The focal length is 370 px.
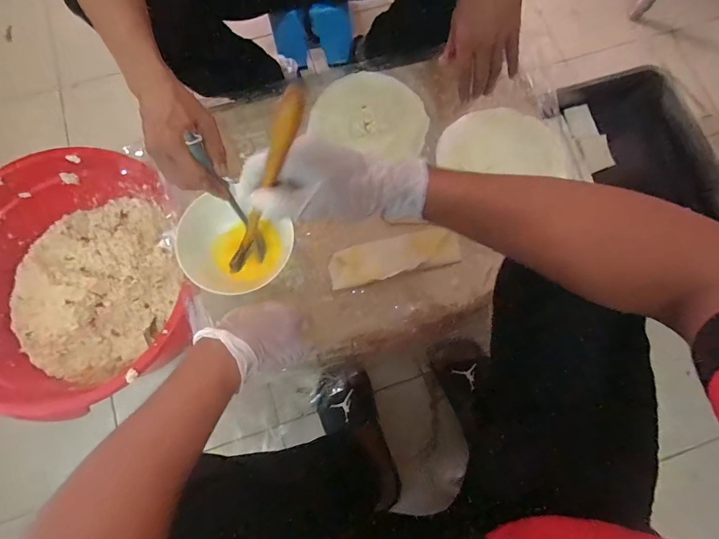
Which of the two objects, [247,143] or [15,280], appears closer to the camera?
[247,143]

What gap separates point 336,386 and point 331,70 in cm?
71.0

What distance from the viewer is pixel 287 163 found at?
1.000ft

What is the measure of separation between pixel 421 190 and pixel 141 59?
35.5cm

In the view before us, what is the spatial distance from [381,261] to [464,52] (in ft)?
0.949

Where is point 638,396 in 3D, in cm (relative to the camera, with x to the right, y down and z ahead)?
(28.6, 13.0, 36.6)

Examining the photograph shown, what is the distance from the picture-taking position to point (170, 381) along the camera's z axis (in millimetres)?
310

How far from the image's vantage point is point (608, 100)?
0.935 meters

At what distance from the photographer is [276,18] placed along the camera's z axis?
800 mm

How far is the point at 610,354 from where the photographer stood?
0.383 m

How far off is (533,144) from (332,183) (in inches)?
15.64

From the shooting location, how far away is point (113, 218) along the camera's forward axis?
30.68 inches

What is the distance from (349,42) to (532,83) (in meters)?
0.429

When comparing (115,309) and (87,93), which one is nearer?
(115,309)

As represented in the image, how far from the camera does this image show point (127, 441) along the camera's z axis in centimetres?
28.1

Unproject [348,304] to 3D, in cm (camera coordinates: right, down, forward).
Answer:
(-1.5, 5.1, 54.4)

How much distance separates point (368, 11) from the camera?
1.007 m

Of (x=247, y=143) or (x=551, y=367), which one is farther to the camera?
(x=247, y=143)

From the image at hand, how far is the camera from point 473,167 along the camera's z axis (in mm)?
567

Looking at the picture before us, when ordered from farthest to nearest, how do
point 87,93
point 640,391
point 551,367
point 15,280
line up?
1. point 87,93
2. point 15,280
3. point 551,367
4. point 640,391

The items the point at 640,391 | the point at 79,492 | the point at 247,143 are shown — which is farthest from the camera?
the point at 247,143

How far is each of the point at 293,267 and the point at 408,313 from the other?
180mm

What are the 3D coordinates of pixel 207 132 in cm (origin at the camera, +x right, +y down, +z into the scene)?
(-16.9, -15.3, 42.5)
